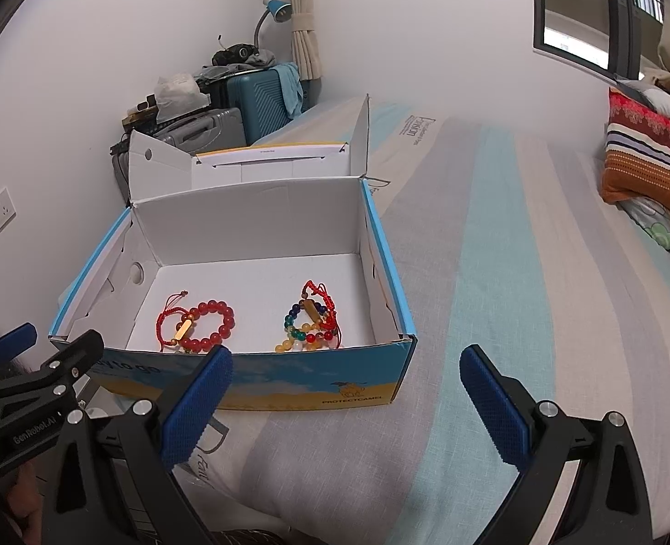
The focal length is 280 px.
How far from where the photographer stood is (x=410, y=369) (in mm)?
271

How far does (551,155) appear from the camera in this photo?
2.476ft

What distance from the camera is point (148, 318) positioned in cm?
32.5

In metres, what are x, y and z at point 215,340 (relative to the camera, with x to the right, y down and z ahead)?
(-0.136, 0.078, 0.295)

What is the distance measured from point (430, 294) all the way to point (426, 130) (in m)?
0.782

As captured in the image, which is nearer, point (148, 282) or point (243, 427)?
point (243, 427)

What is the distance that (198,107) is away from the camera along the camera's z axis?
29.28 inches

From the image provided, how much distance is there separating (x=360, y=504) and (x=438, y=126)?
109.5cm

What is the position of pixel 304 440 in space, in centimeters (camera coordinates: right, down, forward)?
(-2.9, 15.3, 22.4)

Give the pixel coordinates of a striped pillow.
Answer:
[652,165]

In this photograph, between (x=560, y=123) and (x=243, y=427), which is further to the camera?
(x=560, y=123)

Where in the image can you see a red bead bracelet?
[209,322]

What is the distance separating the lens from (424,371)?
267 millimetres

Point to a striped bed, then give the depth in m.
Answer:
(525, 270), 0.367 m

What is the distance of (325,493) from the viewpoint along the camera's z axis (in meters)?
0.186

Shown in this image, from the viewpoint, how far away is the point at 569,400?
0.686ft

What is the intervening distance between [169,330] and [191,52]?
44.08 inches

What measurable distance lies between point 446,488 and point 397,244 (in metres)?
0.337

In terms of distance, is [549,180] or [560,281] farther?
[549,180]

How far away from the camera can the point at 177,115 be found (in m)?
0.710
